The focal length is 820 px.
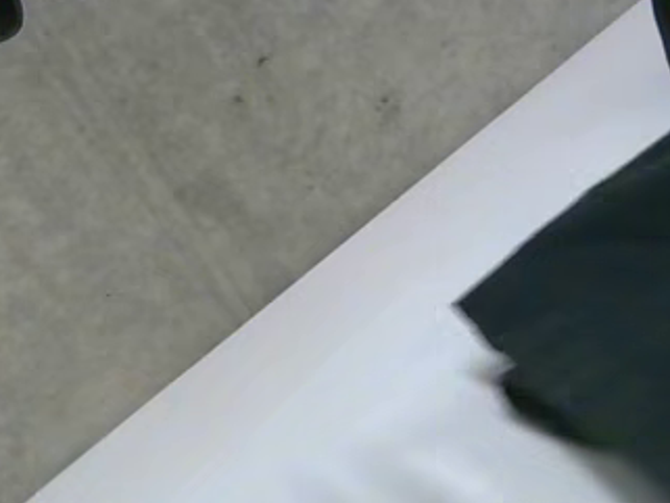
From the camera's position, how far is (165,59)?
2.114 ft

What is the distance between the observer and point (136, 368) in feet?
2.129

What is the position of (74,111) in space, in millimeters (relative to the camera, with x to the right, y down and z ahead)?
(-201, -108, 618)

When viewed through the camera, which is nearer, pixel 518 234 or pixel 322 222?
pixel 518 234

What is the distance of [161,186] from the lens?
0.649 metres

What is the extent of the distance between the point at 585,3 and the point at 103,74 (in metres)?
0.480

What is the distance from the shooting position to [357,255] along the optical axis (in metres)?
0.654

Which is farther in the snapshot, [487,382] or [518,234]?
[518,234]

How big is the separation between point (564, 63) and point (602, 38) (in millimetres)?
43

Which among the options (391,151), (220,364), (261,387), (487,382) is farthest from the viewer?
(391,151)

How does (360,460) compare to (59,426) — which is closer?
(360,460)

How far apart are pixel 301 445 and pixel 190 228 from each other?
274mm

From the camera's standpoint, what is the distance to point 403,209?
68.7 centimetres

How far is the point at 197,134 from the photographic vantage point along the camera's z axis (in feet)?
2.161

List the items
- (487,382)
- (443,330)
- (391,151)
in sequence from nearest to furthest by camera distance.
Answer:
(487,382) → (443,330) → (391,151)

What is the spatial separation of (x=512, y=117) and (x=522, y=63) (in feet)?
0.257

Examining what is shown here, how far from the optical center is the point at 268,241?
688mm

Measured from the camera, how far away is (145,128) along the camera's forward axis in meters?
0.641

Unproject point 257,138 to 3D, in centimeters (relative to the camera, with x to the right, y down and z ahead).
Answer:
(-6.5, -9.5, 68.0)

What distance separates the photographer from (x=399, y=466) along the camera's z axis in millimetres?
367

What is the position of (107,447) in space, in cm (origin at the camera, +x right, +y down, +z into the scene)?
(-17.0, 14.6, 61.1)

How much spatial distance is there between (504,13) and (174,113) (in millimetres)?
335

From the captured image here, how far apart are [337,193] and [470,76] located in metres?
0.175
